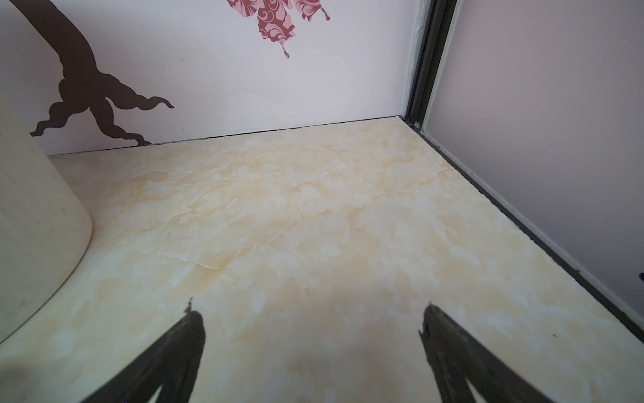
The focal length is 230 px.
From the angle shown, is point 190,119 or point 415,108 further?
point 415,108

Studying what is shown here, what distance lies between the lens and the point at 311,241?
0.779 feet

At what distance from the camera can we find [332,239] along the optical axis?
23.9 centimetres

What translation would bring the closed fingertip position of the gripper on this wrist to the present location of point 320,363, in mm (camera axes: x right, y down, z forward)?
(7, 64, 65)

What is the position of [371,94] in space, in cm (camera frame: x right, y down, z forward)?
(12.2, -19.0, 47.2)

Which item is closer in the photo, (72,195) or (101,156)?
(72,195)

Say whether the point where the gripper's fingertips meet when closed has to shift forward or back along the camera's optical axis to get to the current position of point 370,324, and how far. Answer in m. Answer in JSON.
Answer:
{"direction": "forward", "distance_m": 0.083}

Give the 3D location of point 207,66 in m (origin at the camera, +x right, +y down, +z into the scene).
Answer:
(-0.184, -0.205, 0.397)

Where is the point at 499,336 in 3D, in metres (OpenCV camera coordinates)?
(0.140, 0.101, 0.168)

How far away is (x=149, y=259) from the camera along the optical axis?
22.7 cm

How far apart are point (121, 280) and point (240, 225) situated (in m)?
0.12

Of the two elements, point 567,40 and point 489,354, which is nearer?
point 489,354

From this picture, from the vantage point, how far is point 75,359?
0.17 m

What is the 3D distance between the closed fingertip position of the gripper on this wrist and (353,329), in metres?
0.10

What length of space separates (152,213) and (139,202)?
35 millimetres

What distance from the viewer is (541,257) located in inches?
8.43

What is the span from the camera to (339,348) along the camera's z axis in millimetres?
166

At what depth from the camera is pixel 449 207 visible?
10.54 inches

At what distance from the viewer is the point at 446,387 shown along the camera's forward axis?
80mm

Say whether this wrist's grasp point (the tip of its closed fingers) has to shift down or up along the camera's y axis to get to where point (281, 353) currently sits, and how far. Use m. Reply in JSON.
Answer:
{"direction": "down", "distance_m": 0.060}

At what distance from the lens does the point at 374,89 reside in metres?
0.47

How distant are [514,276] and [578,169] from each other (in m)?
0.15

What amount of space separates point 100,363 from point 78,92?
0.43 m

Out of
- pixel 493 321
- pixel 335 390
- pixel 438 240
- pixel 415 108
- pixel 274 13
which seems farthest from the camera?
pixel 415 108

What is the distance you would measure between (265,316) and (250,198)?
0.471ft

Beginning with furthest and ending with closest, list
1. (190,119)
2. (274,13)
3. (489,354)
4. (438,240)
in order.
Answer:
(190,119) > (274,13) > (438,240) > (489,354)

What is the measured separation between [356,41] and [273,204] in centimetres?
33.5
